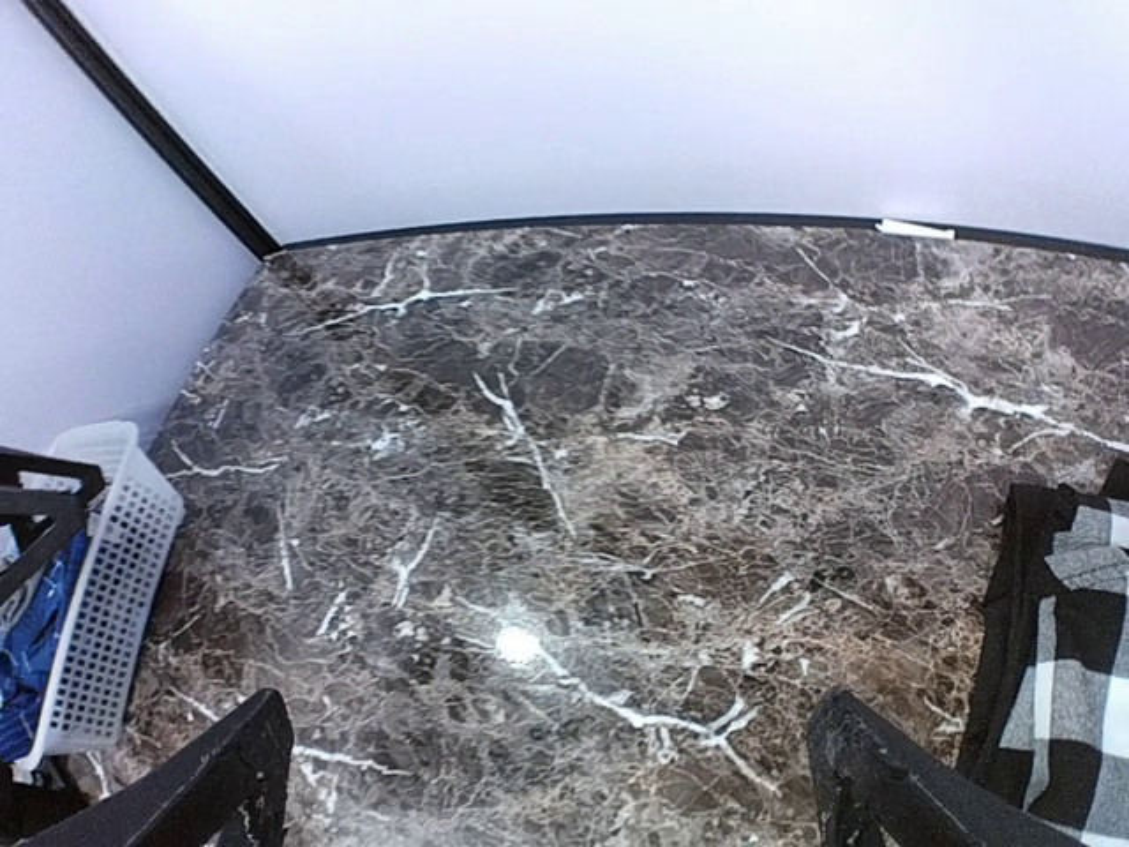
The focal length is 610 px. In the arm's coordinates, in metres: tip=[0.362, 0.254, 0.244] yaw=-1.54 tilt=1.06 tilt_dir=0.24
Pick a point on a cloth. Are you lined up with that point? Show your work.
Cloth: at (1061, 530)
Where the gripper would land, going straight down: (709, 754)
Gap right in the picture ≈ 0.198 m
Gap up in the picture ≈ 0.070 m
Picture right, in the arm's axes = (cos(yaw), sin(yaw)) = (cos(-1.54), sin(-1.54)) = (0.031, -1.000)
Picture up, in the arm's axes = (-sin(yaw), cos(yaw)) = (1.000, 0.031)
Move = gap right × picture right + gap up × picture up = 0.198 × (0.031, -1.000) + 0.070 × (1.000, 0.031) = (0.076, -0.196) m
Goal = tip + move = (0.362, 0.254) + (0.076, -0.196) = (0.438, 0.058) m
Distance to move = √(0.076² + (-0.196)²) = 0.210 m
Lined up (within 0.02 m)? 0.210 ≥ 0.02, so no
